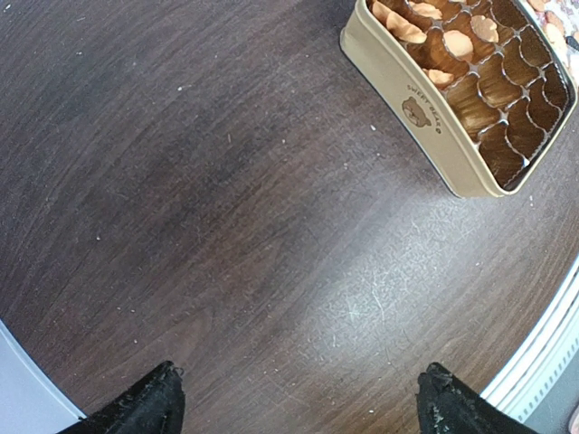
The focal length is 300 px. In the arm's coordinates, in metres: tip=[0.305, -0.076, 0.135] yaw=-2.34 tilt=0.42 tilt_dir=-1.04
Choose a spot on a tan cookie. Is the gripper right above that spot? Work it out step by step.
Tan cookie: at (483, 26)
Going straight down, the gripper lands at: (280, 295)
Offset right in the picture ≈ 0.167 m
Offset up in the picture ≈ 0.221 m
Picture right, in the arm's axes = (cos(yaw), sin(yaw)) = (cos(-2.34), sin(-2.34)) = (-0.696, -0.718)
Picture up, in the arm's axes = (-sin(yaw), cos(yaw)) = (0.718, -0.696)
Move = offset right * picture right + offset up * picture up = 0.167 * (-0.696, -0.718) + 0.221 * (0.718, -0.696) = (0.042, -0.274) m
Target = tip + move = (0.305, -0.076) + (0.042, -0.274) = (0.347, -0.350) m
Distance to move = sqrt(0.042^2 + (-0.274)^2) = 0.277 m
Lined up (within 0.02 m)? 0.277 >= 0.02, so no
